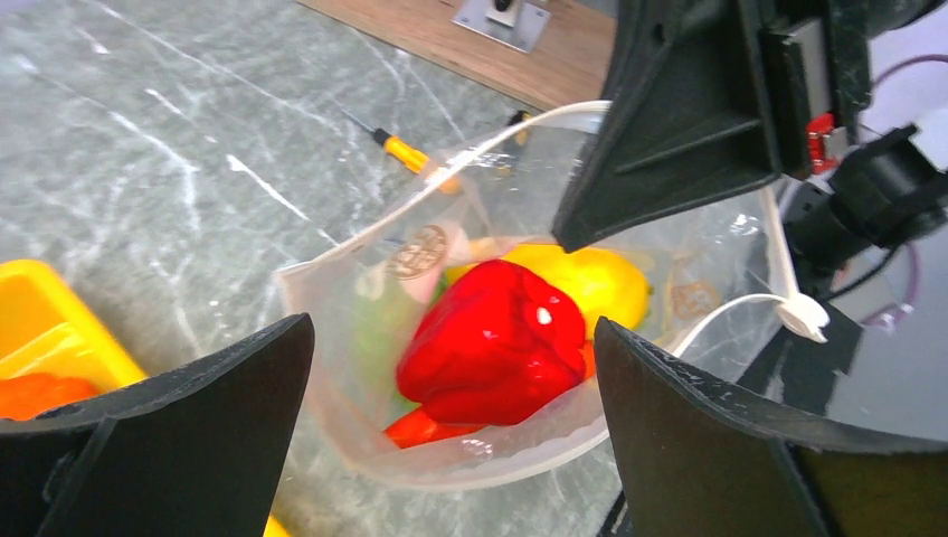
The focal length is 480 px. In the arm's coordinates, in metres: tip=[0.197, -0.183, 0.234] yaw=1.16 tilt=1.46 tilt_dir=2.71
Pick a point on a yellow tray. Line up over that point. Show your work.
Yellow tray: pixel (57, 341)
Where the gripper would land: (405, 466)
Error right in the picture ≈ -0.239 m
Error up in the picture ≈ 0.066 m
Picture right, in the arm's axes = (cos(yaw), sin(yaw)) = (cos(1.16), sin(1.16)) = (0.399, 0.917)
Picture up, in the arm's axes = (-sin(yaw), cos(yaw)) = (-0.917, 0.399)
Move = error right * picture right + error up * picture up = -0.239 * (0.399, 0.917) + 0.066 * (-0.917, 0.399) = (-0.156, -0.193) m
New position = tip + move = (0.197, -0.183) + (-0.156, -0.193) = (0.041, -0.376) m
Distance to move = sqrt((-0.156)^2 + (-0.193)^2) = 0.248 m
Lined up already (within 0.02 m)? 0.248 >= 0.02, so no
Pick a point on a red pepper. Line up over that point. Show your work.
Red pepper: pixel (492, 360)
Where the gripper would land: (405, 466)
Error right in the picture ≈ 0.026 m
Error up in the picture ≈ 0.016 m
Picture right, in the arm's axes = (cos(yaw), sin(yaw)) = (cos(1.16), sin(1.16)) = (0.399, 0.917)
Picture up, in the arm's axes = (-sin(yaw), cos(yaw)) = (-0.917, 0.399)
Move = error right * picture right + error up * picture up = 0.026 * (0.399, 0.917) + 0.016 * (-0.917, 0.399) = (-0.004, 0.030) m
New position = tip + move = (0.197, -0.183) + (-0.004, 0.030) = (0.193, -0.153) m
Distance to move = sqrt((-0.004)^2 + 0.030^2) = 0.030 m
Lined up already (within 0.02 m)? 0.030 >= 0.02, so no
